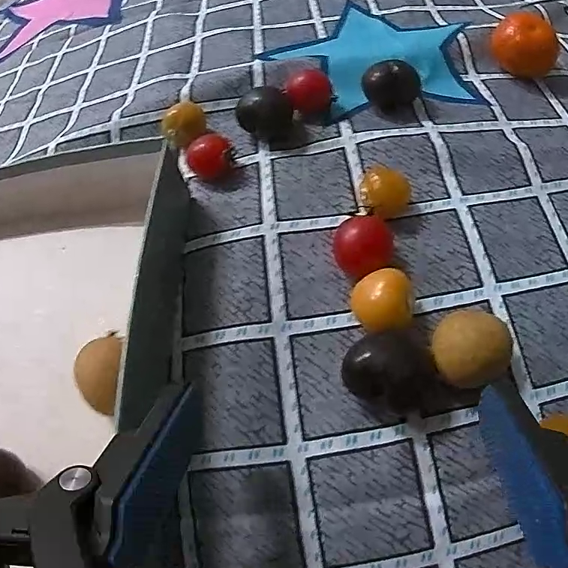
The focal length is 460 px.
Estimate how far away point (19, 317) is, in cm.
16.2
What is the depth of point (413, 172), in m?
0.197
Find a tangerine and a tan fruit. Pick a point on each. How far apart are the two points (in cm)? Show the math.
Tangerine: pixel (524, 43), depth ≈ 21.3 cm
Tan fruit: pixel (470, 350), depth ≈ 13.3 cm
Gap in the image plane ≈ 15.5 cm
Depth gap = 21.3 − 13.3 = 8.0 cm
Straight-line distance = √(gap in the image plane² + depth gap²) = √(15.5² + 8.0²) = 17.4 cm
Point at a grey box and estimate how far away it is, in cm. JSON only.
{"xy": [155, 276], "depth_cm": 14.8}
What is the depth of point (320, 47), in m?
0.251
